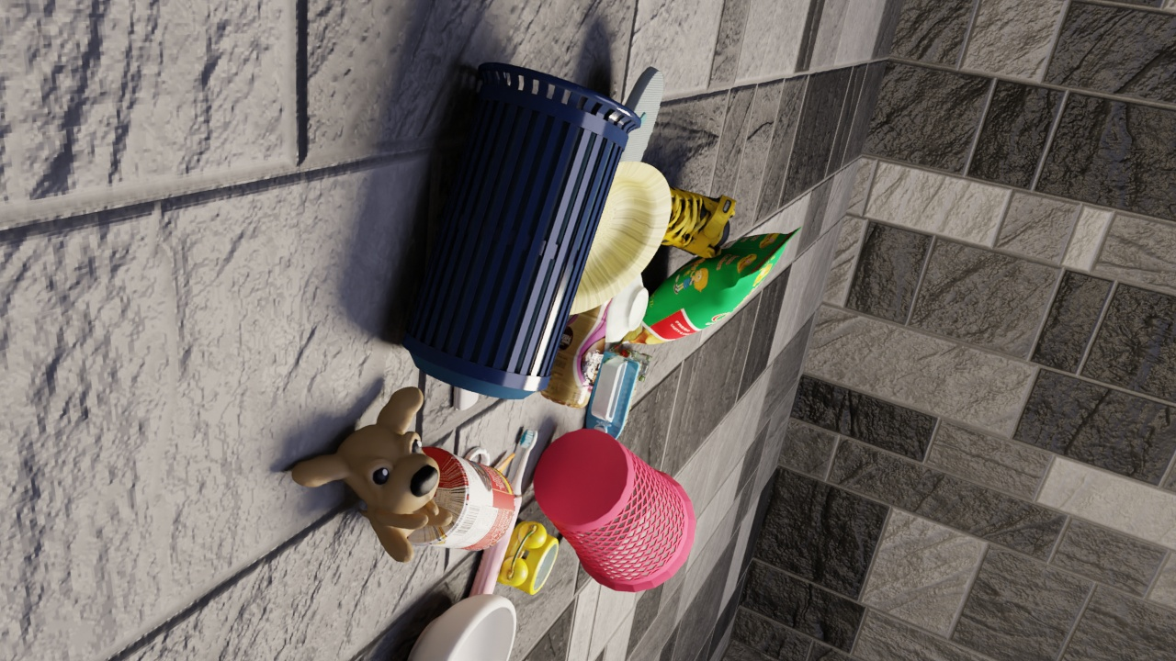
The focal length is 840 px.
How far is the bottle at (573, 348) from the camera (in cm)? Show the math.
Edge pixels: (608, 301), (570, 407)
Physical size ≈ 13.3 cm
Size in the image = √((608 − 570)² + (407 − 301)²) = 113 px
Distance = focal length × physical size / size in the image = 840 × 13.3 / 113 = 98.9 cm
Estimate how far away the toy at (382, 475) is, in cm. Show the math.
Edge pixels: (294, 482), (420, 391)
Physical size ≈ 12.8 cm
Size in the image = √((420 − 294)² + (482 − 391)²) = 155 px
Distance = focal length × physical size / size in the image = 840 × 12.8 / 155 = 69.4 cm
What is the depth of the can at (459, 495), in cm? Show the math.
Edge pixels: (446, 450), (430, 546)
Physical size ≈ 9.2 cm
Size in the image = √((446 − 430)² + (546 − 450)²) = 97 px
Distance = focal length × physical size / size in the image = 840 × 9.2 / 97 = 79.7 cm
